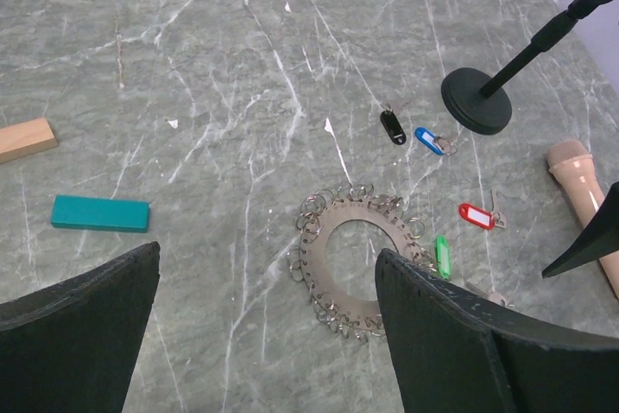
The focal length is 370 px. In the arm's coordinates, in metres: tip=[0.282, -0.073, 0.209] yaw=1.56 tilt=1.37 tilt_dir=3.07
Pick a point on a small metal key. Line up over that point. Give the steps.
Small metal key: at (499, 219)
Where the gripper would land: (210, 331)
Offset right in the picture ~ 0.341 m
Offset up in the picture ~ 0.148 m
Picture right, in the arm's axes = (cos(yaw), sin(yaw)) = (cos(1.56), sin(1.56)) = (0.011, 1.000)
Picture up, in the arm's axes = (-sin(yaw), cos(yaw)) = (-1.000, 0.011)
Move = offset right * picture right + offset up * picture up = 0.341 * (0.011, 1.000) + 0.148 * (-1.000, 0.011) = (-0.144, 0.343) m
Goal = tip + move = (0.282, -0.073) + (-0.144, 0.343) = (0.138, 0.270) m
Distance to move = sqrt((-0.144)**2 + 0.343**2) = 0.372 m
Lined up to begin with (within 0.02 m)? 0.372 >= 0.02, so no
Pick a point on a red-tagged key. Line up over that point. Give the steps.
Red-tagged key: at (474, 215)
Where the gripper would land: (210, 331)
Offset right in the picture ~ 0.302 m
Offset up in the picture ~ 0.148 m
Picture right, in the arm's axes = (cos(yaw), sin(yaw)) = (cos(1.56), sin(1.56)) = (0.011, 1.000)
Picture up, in the arm's axes = (-sin(yaw), cos(yaw)) = (-1.000, 0.011)
Move = offset right * picture right + offset up * picture up = 0.302 * (0.011, 1.000) + 0.148 * (-1.000, 0.011) = (-0.145, 0.304) m
Goal = tip + move = (0.282, -0.073) + (-0.145, 0.304) = (0.137, 0.231) m
Distance to move = sqrt((-0.145)**2 + 0.304**2) = 0.337 m
Lined up to begin with (within 0.02 m)? 0.337 >= 0.02, so no
